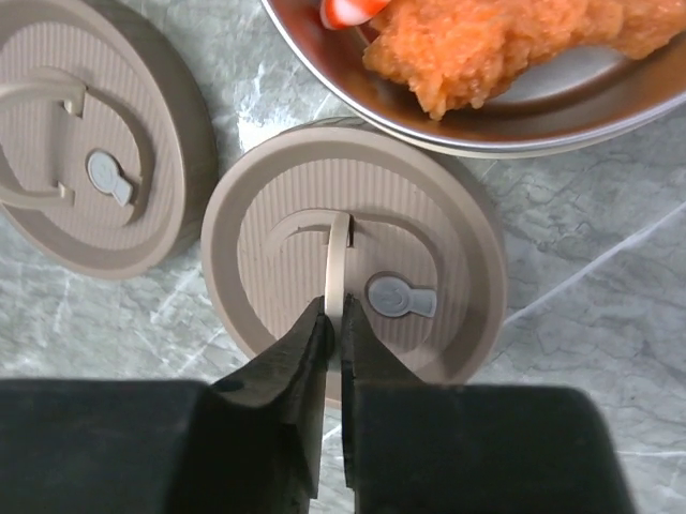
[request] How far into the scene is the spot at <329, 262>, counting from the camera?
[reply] 5.5in.
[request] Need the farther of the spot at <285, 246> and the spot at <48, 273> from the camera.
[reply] The spot at <48, 273>.
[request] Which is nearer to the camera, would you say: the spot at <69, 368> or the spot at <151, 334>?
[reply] The spot at <151, 334>.
